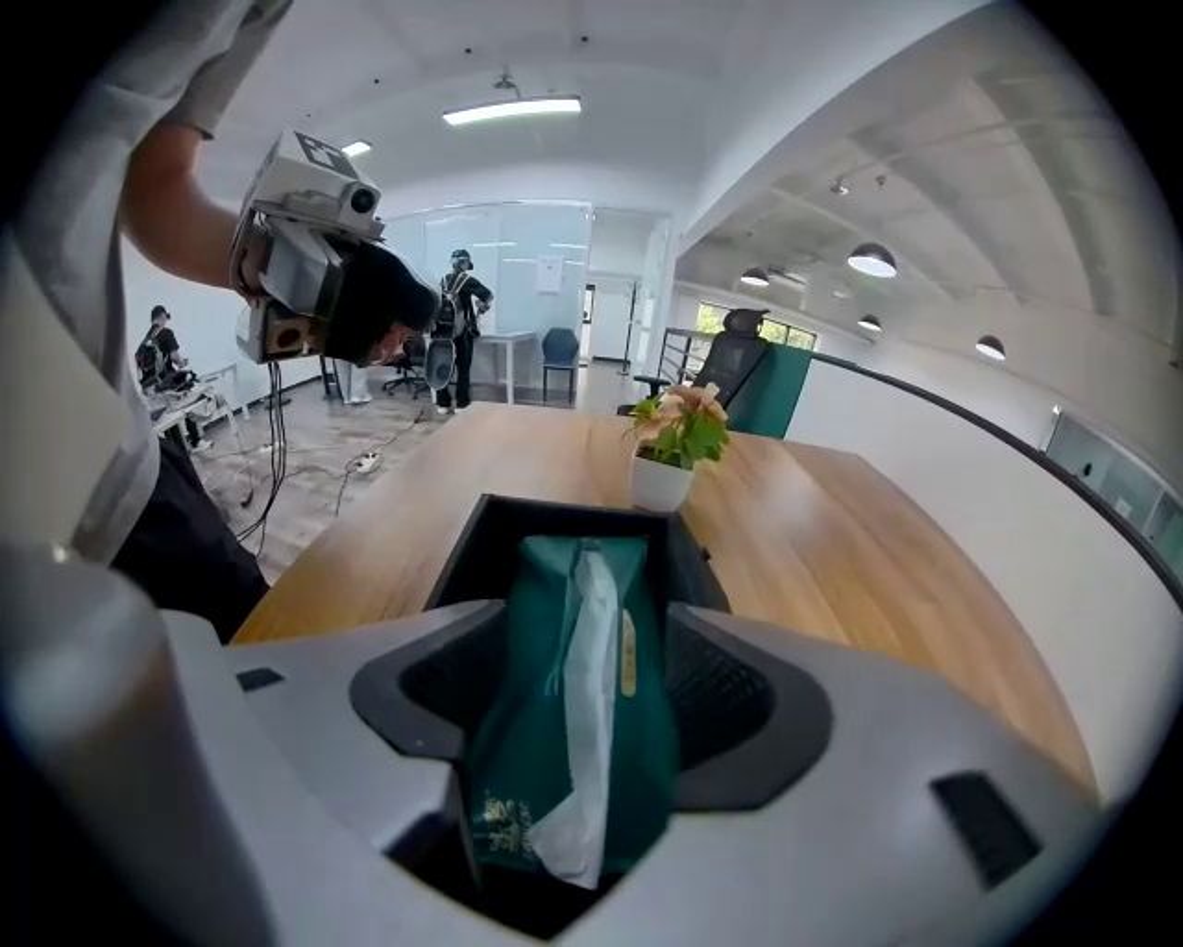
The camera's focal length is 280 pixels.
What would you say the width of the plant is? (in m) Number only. 0.093
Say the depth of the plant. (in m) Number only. 0.274
